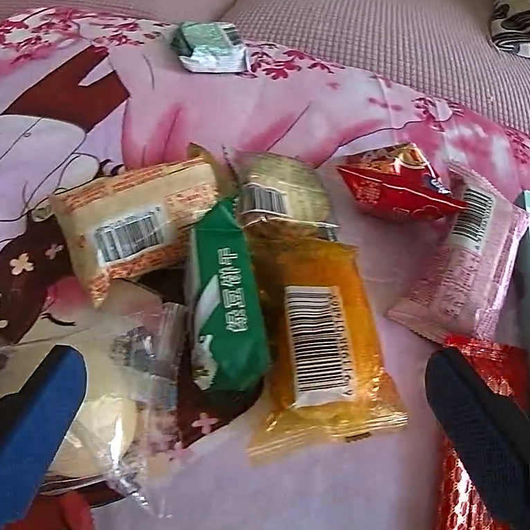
| distance from the small red packet at (390, 182) to the barcode at (321, 366) | 11.3 cm. |
| breadth of the barcode at (321, 366) | 2.3 cm. |
| the small red packet at (390, 182) depth | 22.1 cm. |
